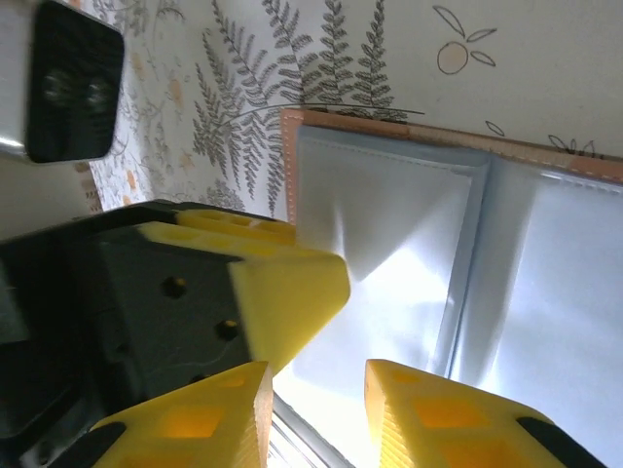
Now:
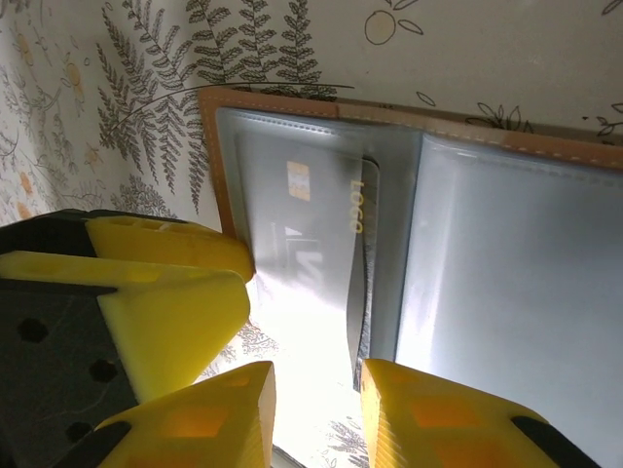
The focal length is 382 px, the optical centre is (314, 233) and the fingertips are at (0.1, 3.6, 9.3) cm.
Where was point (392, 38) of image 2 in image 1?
[464, 68]
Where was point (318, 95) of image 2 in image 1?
[390, 118]
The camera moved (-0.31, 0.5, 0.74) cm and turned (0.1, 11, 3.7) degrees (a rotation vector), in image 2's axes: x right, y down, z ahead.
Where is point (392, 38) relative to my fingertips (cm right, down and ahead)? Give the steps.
Same point in image 1: (464, 68)
Lens distortion: small
With the camera's turn undone = (464, 68) rotated by (-0.1, -11, -3.7) degrees = (374, 71)
Disparity in y = 71 - 38 = 33 px
Pixels from centre = 71 - 233 = -162 px
Depth = (focal length * move down - pixels from centre * move ahead) / disparity = (382 * 0.5 - (-162) * 0.74) / 33 = (191 - (-119.88)) / 33 = 310.88 / 33 = 9.4 cm
Right of the camera = (x - centre x) * depth / focal length = (392 - 314) * 9.4 / 382 = 1.9 cm
Down from the camera = (y - centre y) * depth / focal length = (38 - 233) * 9.4 / 382 = -4.8 cm
From the fingertips = (right, down, depth) - fingertips = (1.9, -4.8, 9.4) - (0.1, 3.6, 9.3) = (1.8, -8.4, 0.1) cm
Between the fingers? no
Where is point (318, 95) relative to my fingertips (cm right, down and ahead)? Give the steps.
Same point in image 1: (390, 118)
Lens distortion: small
With the camera's turn undone = (390, 118) rotated by (-0.1, -11, -3.7) degrees = (308, 118)
Disparity in y = 118 - 95 = 23 px
Pixels from centre = 118 - 233 = -115 px
Depth = (focal length * move down - pixels from centre * move ahead) / disparity = (382 * 0.5 - (-115) * 0.74) / 23 = (191 - (-85.1)) / 23 = 276.1 / 23 = 12.0 cm
Right of the camera = (x - centre x) * depth / focal length = (318 - 314) * 12.0 / 382 = 0.1 cm
Down from the camera = (y - centre y) * depth / focal length = (95 - 233) * 12.0 / 382 = -4.3 cm
From the fingertips = (right, down, depth) - fingertips = (0.1, -4.3, 12.0) - (0.1, 3.6, 9.3) = (0.0, -7.9, 2.7) cm
Between the fingers? no
